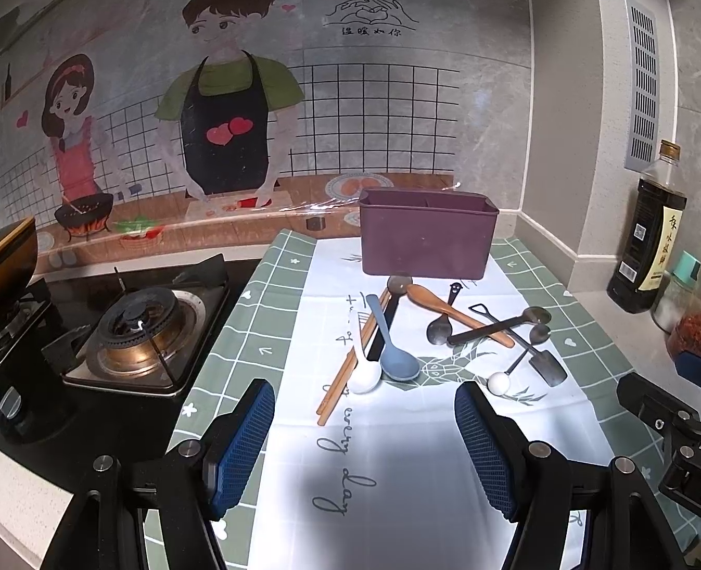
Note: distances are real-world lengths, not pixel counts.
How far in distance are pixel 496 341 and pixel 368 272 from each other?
0.676 feet

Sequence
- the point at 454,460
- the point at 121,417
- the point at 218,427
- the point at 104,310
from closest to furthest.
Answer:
the point at 218,427 < the point at 454,460 < the point at 121,417 < the point at 104,310

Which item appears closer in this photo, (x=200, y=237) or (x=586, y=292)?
(x=586, y=292)

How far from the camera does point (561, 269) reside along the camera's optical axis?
41.6 centimetres

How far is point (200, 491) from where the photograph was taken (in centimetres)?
6.0

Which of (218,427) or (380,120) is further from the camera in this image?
(380,120)

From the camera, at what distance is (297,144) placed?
49.4cm

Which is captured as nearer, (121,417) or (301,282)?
(121,417)

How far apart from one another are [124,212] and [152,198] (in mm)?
83

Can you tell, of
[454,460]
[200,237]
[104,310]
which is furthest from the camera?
[200,237]

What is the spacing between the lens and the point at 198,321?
35.7cm

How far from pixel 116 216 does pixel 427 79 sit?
652mm

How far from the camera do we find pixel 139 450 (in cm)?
20.6

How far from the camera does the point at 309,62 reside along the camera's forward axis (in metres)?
0.421

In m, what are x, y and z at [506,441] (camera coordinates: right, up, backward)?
(0.043, -0.043, -0.072)

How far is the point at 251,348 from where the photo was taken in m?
0.318

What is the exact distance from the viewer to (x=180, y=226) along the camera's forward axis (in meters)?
0.546

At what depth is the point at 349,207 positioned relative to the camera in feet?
1.795

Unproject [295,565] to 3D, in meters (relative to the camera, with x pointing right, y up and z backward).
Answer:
(-0.038, -0.178, -0.143)

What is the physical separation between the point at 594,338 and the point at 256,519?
400mm

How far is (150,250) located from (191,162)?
20.3cm

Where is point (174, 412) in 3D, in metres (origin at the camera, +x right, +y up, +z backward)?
(-0.163, -0.114, -0.244)

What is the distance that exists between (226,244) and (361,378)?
1.322ft
